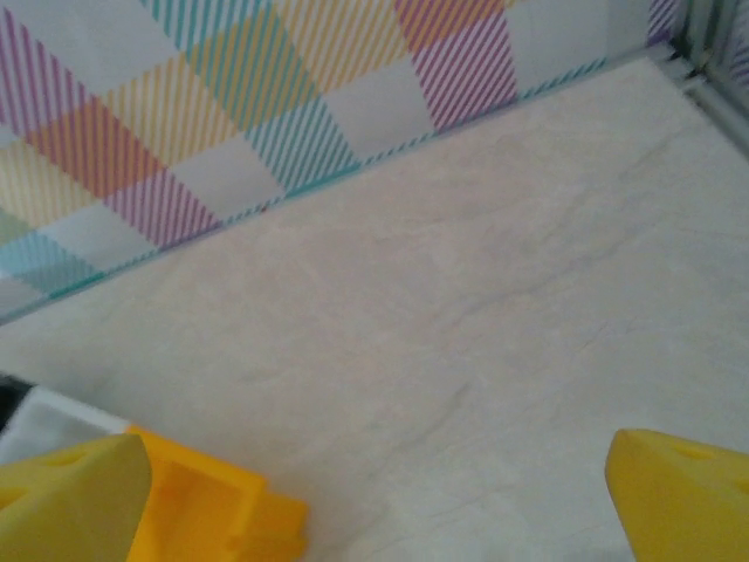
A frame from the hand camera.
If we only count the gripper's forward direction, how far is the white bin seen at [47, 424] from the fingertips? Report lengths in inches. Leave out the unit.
8.6
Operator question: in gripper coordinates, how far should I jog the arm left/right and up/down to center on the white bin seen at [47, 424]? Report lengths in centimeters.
left: 26.9 and down: 20.0
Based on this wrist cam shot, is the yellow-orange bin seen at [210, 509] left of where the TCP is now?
yes
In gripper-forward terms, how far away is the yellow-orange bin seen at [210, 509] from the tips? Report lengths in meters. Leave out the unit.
0.161
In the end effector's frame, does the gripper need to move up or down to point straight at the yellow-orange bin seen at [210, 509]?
down
